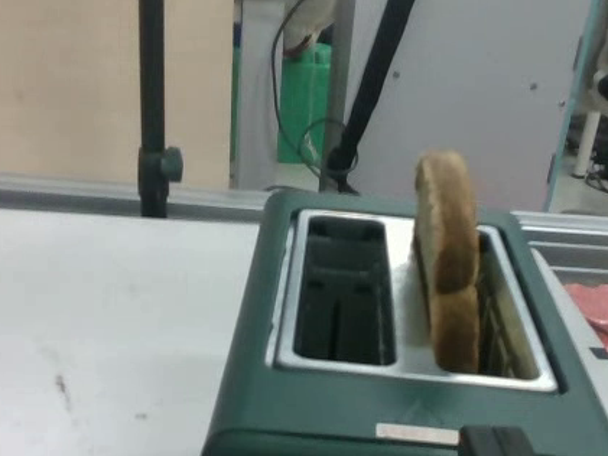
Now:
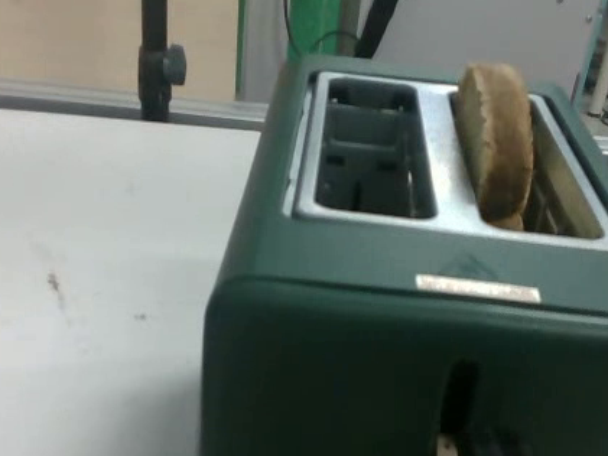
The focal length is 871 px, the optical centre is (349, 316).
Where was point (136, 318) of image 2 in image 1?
[138, 417]
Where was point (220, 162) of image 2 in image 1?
[217, 257]
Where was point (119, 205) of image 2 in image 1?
[120, 304]
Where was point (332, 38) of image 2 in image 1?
[321, 126]
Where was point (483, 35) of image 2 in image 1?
[463, 119]
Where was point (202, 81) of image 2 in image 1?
[198, 169]
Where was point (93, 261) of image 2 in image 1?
[96, 362]
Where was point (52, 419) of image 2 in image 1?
out of view
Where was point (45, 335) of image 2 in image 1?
[53, 437]
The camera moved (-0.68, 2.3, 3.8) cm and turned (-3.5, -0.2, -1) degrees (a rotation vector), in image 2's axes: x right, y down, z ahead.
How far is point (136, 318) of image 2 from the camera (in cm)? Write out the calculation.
Same point in image 1: (138, 417)
Lens distortion: small
Corrected for the turn = (138, 417) rotated by (3.5, 0.2, 1) degrees = (141, 360)
Parallax in y = 360 - 318 = 42 px
Pixels from centre = 360 - 316 = 44 px
Depth = (focal length * move down - pixels from centre * move ahead) / parallax = (871 * 2.3 - 44 * 3.8) / 42 = (2003.3 - 167.2) / 42 = 1836.1 / 42 = 43.7 cm
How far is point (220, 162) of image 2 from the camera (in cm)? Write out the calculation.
Same point in image 1: (217, 257)
Lens distortion: small
Corrected for the turn = (217, 257) rotated by (3.5, 0.2, 1) degrees = (221, 201)
Parallax in y = 201 - 162 = 39 px
Pixels from centre = 201 - 316 = -115 px
Depth = (focal length * move down - pixels from centre * move ahead) / parallax = (871 * 2.3 - (-115) * 3.8) / 39 = (2003.3 - (-437)) / 39 = 2440.3 / 39 = 62.6 cm
